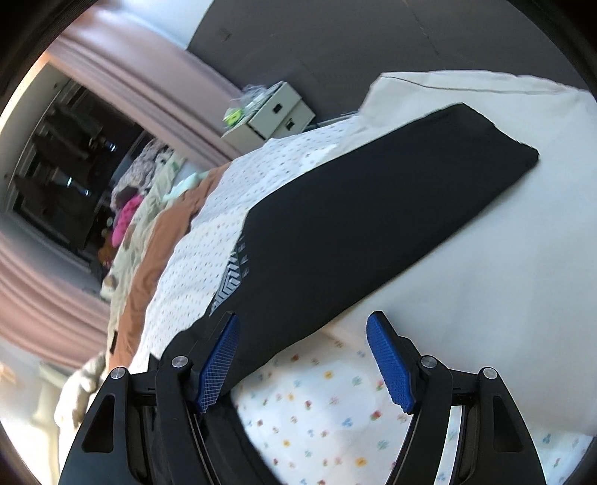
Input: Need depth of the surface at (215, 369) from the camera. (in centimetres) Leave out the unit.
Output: 8.0
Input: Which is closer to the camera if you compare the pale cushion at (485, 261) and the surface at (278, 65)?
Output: pale cushion at (485, 261)
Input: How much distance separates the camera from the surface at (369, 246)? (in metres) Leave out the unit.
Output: 0.147
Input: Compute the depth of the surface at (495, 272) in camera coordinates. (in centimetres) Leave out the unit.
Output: 9.0
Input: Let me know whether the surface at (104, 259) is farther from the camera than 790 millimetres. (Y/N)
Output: Y
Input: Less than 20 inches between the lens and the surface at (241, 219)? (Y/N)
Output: Y
